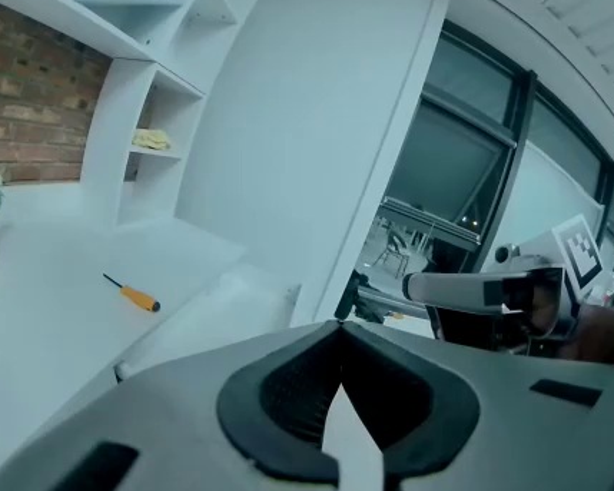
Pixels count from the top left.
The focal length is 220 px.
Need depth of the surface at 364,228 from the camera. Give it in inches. Close to 41.8 inches.
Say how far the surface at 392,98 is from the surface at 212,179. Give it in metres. Best guess: 1.001 metres.
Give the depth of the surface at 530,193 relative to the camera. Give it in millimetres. 1151 millimetres from the camera.
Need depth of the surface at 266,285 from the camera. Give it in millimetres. 831 millimetres.
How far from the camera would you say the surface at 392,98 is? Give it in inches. The depth is 34.2 inches.
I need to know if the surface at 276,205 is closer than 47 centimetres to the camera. no
